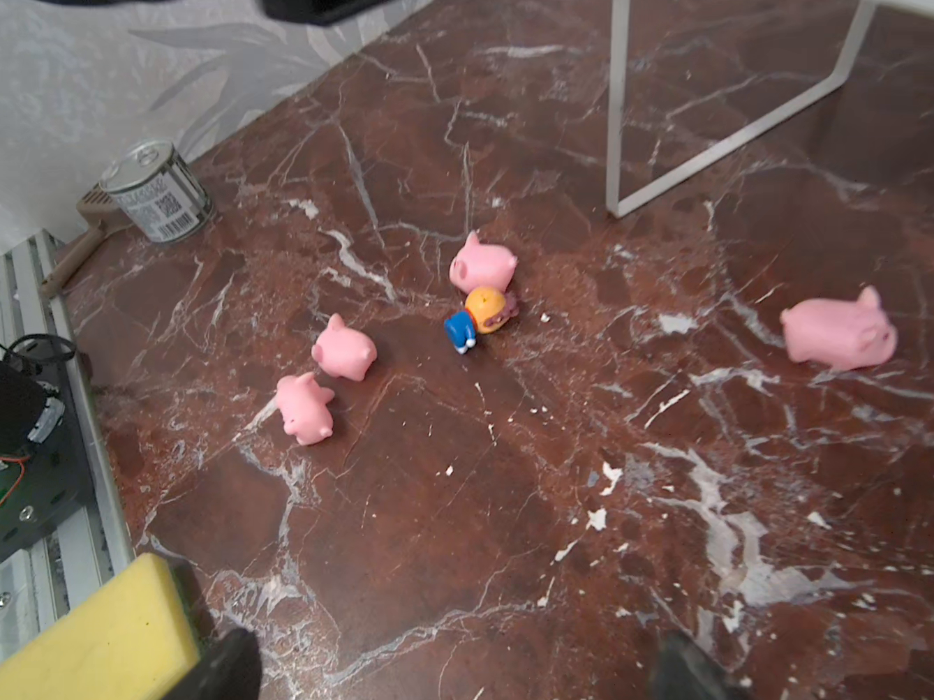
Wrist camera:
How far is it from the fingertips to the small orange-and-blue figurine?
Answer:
Distance from the fingertips to the small orange-and-blue figurine: 226 mm.
